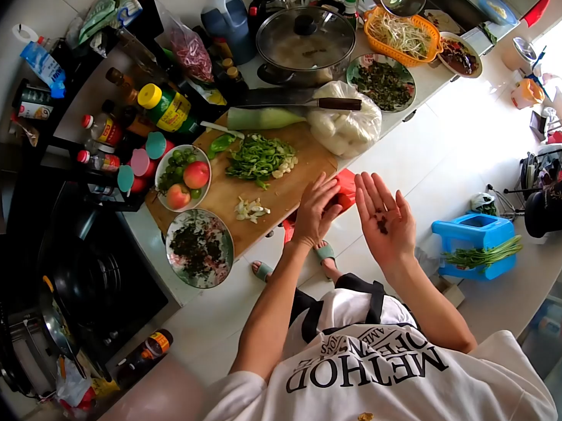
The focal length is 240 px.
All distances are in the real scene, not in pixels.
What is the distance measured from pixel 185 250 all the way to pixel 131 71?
19.76 inches

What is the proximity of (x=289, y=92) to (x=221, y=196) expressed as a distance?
32.8 centimetres

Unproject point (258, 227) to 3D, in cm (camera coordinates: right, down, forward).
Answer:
(-5.7, 4.4, 58.8)

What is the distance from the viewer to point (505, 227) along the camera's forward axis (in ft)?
2.69

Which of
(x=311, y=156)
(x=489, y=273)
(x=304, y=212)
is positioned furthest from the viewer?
(x=489, y=273)

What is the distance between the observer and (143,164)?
0.59m

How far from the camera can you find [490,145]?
1.27 m

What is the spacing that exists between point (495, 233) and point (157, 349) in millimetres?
2280

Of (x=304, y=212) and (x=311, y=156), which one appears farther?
(x=311, y=156)

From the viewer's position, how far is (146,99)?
405mm

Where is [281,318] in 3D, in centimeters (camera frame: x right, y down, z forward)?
(-0.2, 19.4, 39.4)

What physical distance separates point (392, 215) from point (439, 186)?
4.401 feet

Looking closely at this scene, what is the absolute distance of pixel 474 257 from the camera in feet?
2.73

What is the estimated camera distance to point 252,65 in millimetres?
616

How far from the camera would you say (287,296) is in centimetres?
41.9

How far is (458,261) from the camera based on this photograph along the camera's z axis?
0.92 m

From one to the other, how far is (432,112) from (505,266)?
1221mm

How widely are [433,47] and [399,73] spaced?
0.560 ft

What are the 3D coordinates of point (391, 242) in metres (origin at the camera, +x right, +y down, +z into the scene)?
(0.167, 0.050, 0.326)

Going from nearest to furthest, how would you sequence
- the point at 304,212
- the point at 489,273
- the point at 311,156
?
the point at 304,212 → the point at 311,156 → the point at 489,273

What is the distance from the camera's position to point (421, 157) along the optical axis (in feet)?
4.54

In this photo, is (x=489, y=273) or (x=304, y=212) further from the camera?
(x=489, y=273)
